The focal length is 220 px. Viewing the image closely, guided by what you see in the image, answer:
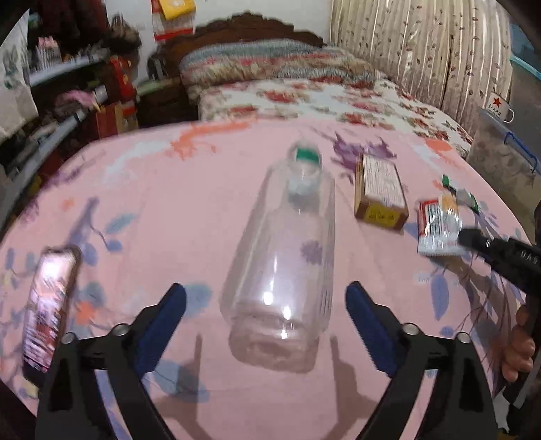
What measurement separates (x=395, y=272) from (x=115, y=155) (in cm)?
49.7

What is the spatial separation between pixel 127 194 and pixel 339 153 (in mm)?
328

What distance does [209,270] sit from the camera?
0.175 meters

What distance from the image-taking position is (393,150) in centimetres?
37.5

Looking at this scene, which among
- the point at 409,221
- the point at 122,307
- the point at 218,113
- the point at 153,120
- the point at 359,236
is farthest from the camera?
the point at 153,120

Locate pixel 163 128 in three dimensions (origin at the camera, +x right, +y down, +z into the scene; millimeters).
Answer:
(-250, -217, 429)

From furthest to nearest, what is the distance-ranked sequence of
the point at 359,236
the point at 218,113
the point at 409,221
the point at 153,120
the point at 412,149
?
1. the point at 153,120
2. the point at 218,113
3. the point at 412,149
4. the point at 409,221
5. the point at 359,236

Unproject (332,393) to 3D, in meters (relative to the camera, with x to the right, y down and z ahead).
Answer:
(0.044, 0.118, 0.108)

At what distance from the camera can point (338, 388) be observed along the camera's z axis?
0.362 ft

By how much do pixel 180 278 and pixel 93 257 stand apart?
11.4cm

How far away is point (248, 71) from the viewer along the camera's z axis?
107.4cm

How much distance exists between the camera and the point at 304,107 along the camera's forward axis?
0.736 m

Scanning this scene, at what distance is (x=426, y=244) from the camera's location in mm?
191

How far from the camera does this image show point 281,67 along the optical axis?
1.146 m

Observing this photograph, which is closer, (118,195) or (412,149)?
(118,195)

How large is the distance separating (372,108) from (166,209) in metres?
1.011

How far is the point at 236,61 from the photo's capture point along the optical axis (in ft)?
3.961

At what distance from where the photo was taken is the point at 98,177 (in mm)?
281

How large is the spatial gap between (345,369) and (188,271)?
14.9 centimetres

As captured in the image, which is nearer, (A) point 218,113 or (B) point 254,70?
(A) point 218,113

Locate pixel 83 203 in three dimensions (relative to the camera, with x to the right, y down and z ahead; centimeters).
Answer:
(-27.8, -2.9, 23.1)

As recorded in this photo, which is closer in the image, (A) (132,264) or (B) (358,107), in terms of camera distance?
(A) (132,264)

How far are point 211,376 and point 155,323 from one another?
78 millimetres
